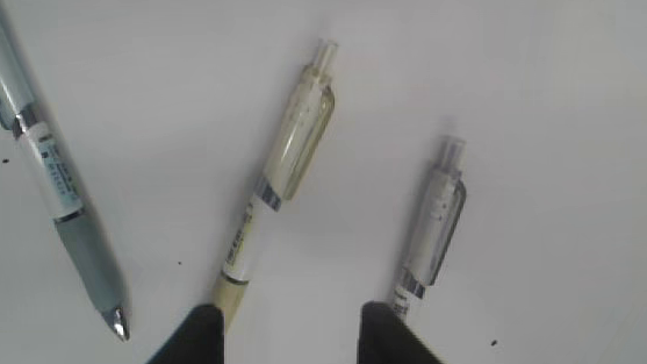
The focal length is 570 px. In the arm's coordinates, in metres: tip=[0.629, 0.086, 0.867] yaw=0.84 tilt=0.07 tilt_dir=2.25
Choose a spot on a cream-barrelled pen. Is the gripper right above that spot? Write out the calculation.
Cream-barrelled pen: at (310, 106)
Where the gripper would land: (286, 204)
Error right in the image: about 0.008 m
Error up in the image: about 0.036 m
Image right, in the arm's axes = (cos(yaw), sin(yaw)) = (cos(0.84), sin(0.84)) = (0.667, 0.745)
Image up, in the arm's axes = (-sin(yaw), cos(yaw)) = (-0.745, 0.667)
Move = error right * image right + error up * image up = 0.008 * (0.667, 0.745) + 0.036 * (-0.745, 0.667) = (-0.021, 0.030) m
Target = tip + move = (0.629, 0.086) + (-0.021, 0.030) = (0.608, 0.116) m
Length of the move = sqrt((-0.021)^2 + 0.030^2) = 0.037 m
Lined up (within 0.02 m)? 0.037 >= 0.02, so no
